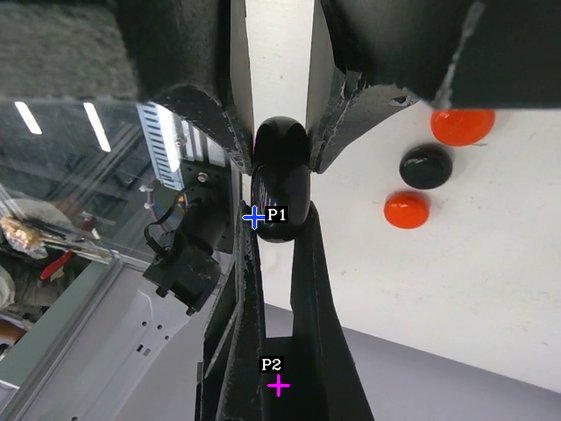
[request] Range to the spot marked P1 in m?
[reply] 0.130 m
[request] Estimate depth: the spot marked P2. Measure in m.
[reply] 0.144 m
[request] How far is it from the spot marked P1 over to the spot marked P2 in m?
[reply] 0.073 m
